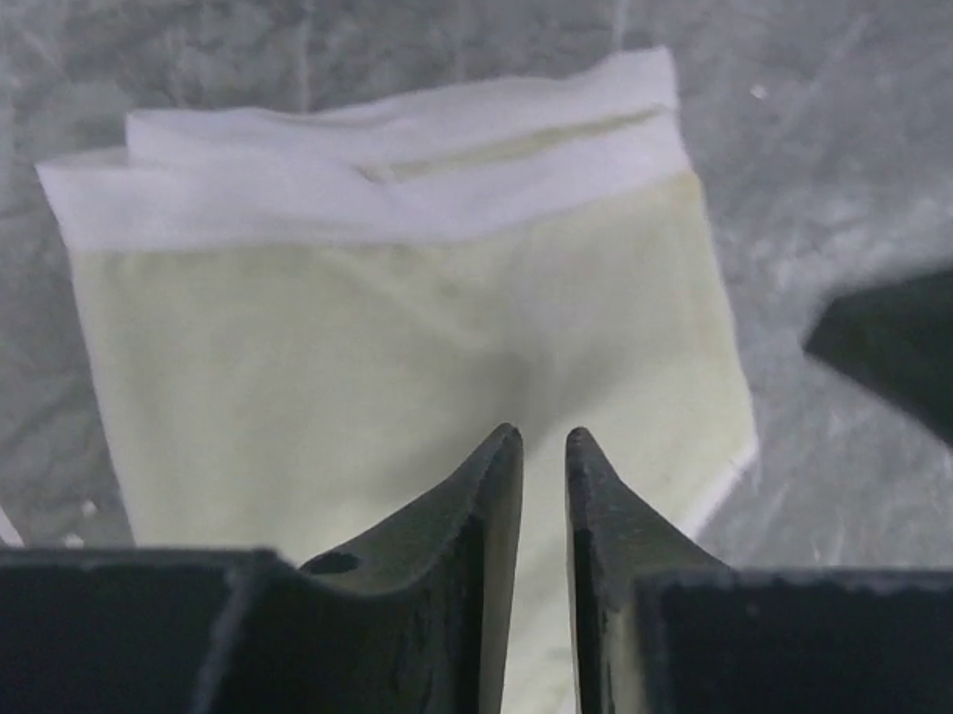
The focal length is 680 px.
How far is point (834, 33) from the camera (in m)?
0.204
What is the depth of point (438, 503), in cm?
9.7
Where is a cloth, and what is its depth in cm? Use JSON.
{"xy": [384, 274], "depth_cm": 15.6}
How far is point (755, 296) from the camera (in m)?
0.215
